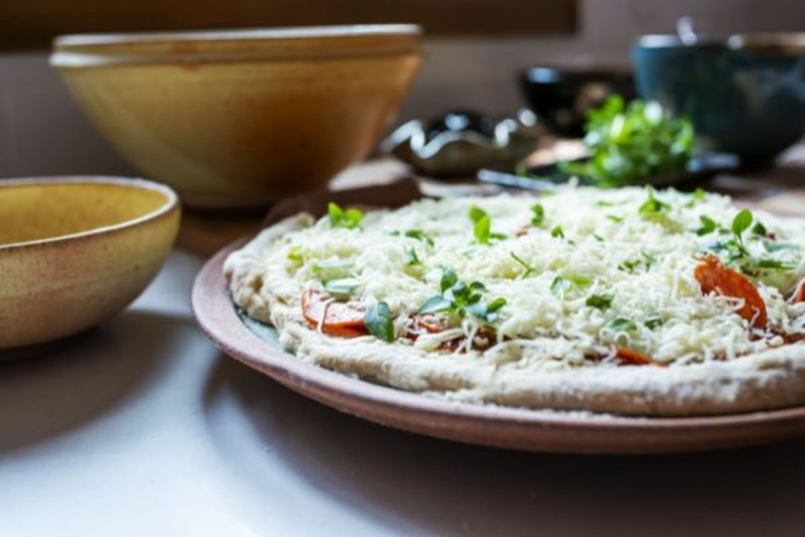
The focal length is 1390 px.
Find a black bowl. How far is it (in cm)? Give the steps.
Position in the image: (572, 94)
Opposite edges: (527, 101), (633, 85)
Apparent size = √((633 − 527)² + (101 − 85)²) = 107 px
Real size ≈ 11.3 cm
Depth = focal length × real size / apparent size = 1390 × 11.3 / 107 = 146.8 cm
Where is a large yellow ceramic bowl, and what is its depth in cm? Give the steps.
Position in the image: (242, 102)
Opposite edges: (81, 105), (403, 97)
Apparent size = √((403 − 81)² + (105 − 97)²) = 322 px
Real size ≈ 25.2 cm
Depth = focal length × real size / apparent size = 1390 × 25.2 / 322 = 108.8 cm
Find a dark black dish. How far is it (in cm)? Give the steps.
Position in the image: (556, 175)
Opposite edges: (480, 180), (738, 164)
Apparent size = √((738 − 480)² + (180 − 164)²) = 258 px
Real size ≈ 22.1 cm
Depth = focal length × real size / apparent size = 1390 × 22.1 / 258 = 119.1 cm
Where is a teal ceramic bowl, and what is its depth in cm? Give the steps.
Position in the image: (730, 89)
Opposite edges: (632, 61), (804, 110)
Apparent size = √((804 − 632)² + (110 − 61)²) = 179 px
Real size ≈ 16.1 cm
Depth = focal length × real size / apparent size = 1390 × 16.1 / 179 = 125.0 cm
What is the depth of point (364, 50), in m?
1.09
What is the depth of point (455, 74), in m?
1.61
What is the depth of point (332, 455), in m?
0.77
